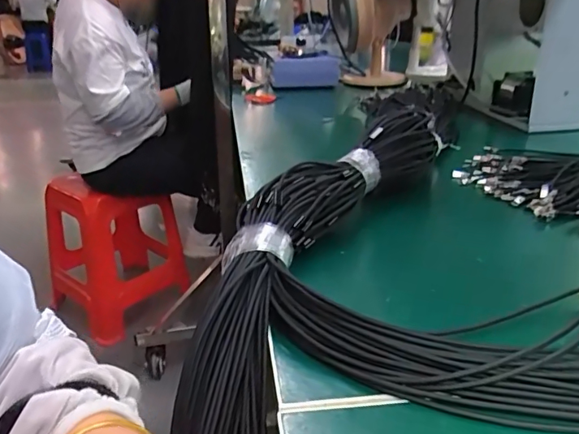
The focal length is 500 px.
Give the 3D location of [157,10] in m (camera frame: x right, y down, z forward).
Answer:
(-0.350, -0.547, 1.291)

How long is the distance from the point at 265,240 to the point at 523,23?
82.0 cm

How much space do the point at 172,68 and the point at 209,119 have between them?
181 millimetres

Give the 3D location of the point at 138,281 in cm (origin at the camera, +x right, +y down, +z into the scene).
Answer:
(-53.1, 22.5, 172.3)

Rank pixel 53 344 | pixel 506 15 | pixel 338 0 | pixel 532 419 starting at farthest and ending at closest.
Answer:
pixel 338 0
pixel 506 15
pixel 532 419
pixel 53 344

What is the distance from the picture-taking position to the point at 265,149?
1.377 m

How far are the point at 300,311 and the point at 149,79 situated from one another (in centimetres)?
117.0

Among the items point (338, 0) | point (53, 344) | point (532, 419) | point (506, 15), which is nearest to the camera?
point (53, 344)

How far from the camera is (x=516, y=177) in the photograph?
68.0 centimetres

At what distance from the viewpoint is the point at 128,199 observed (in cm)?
164.0

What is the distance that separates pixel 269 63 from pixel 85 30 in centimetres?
53.2

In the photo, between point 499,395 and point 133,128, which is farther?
point 133,128

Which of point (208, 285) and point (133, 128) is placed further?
point (208, 285)

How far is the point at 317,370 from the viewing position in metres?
0.350

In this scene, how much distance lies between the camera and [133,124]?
1.316 m

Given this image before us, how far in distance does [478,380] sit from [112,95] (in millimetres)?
1124

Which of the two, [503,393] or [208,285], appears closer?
[503,393]

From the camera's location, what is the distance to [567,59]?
36.12 inches

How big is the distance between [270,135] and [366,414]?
42.98 inches

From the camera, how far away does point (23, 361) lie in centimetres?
25.2

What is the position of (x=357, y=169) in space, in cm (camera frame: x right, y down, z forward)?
(7.8, -5.4, 57.3)

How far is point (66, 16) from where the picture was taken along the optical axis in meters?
1.202

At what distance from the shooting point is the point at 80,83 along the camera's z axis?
121.9 centimetres
